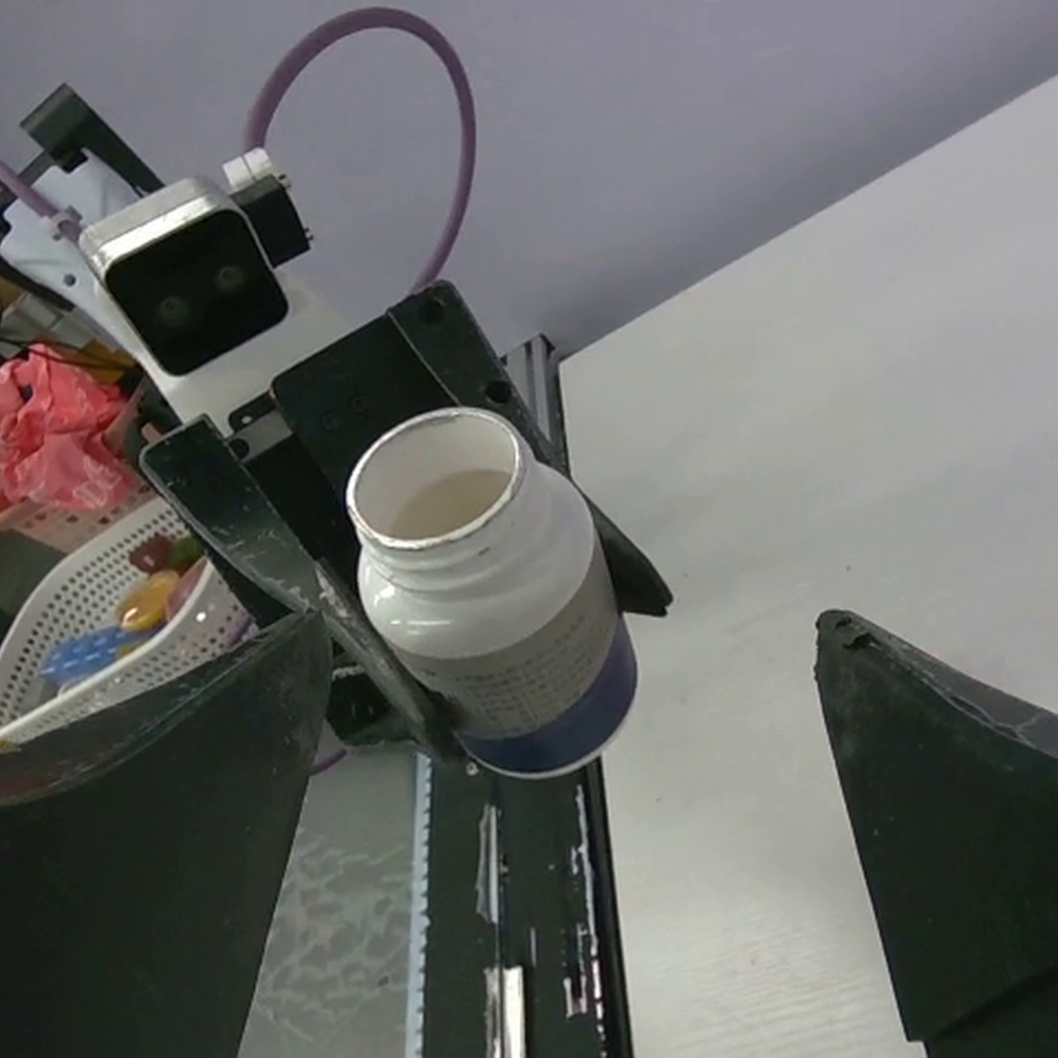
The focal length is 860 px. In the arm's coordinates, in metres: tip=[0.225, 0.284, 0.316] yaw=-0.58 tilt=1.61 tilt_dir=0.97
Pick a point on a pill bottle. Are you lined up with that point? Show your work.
Pill bottle: pixel (481, 574)
Spot straight below the gripper: (961, 1000)
Error right in the image ~ -0.012 m
Error up in the image ~ 0.009 m
Image right, in the arm's axes = (cos(yaw), sin(yaw)) = (cos(-0.58), sin(-0.58)) = (0.836, -0.548)
Image up, in the arm's axes = (-sin(yaw), cos(yaw)) = (0.548, 0.836)
Move = error right * image right + error up * image up = -0.012 * (0.836, -0.548) + 0.009 * (0.548, 0.836) = (-0.005, 0.014) m
Goal = tip + move = (0.225, 0.284) + (-0.005, 0.014) = (0.220, 0.298) m
Length of the move = sqrt((-0.005)**2 + 0.014**2) = 0.015 m
Lined up (within 0.02 m)? 0.015 < 0.02, so yes
